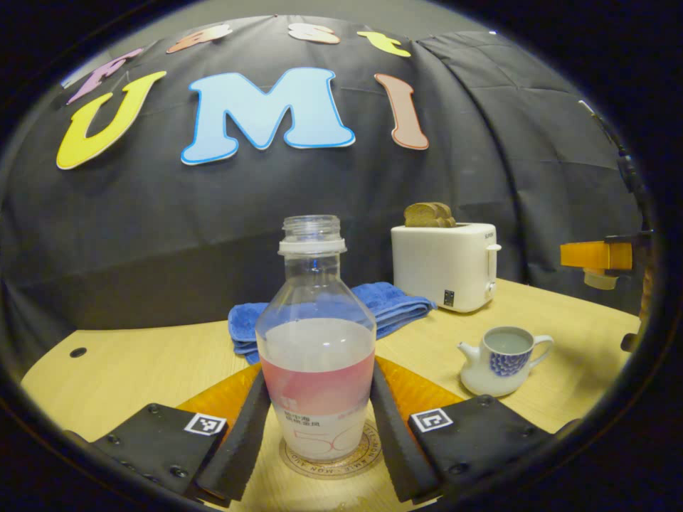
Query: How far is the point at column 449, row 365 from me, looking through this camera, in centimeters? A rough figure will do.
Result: Approx. 24 cm.
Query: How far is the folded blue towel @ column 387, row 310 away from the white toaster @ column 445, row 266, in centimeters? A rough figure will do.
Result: Approx. 14 cm.
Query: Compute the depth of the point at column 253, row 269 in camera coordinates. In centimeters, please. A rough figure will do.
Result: Approx. 42 cm.
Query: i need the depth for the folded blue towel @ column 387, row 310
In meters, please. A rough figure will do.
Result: Approx. 0.37 m.
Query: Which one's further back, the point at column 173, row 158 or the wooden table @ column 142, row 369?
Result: The point at column 173, row 158.
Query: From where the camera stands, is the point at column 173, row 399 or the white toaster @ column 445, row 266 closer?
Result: The point at column 173, row 399.
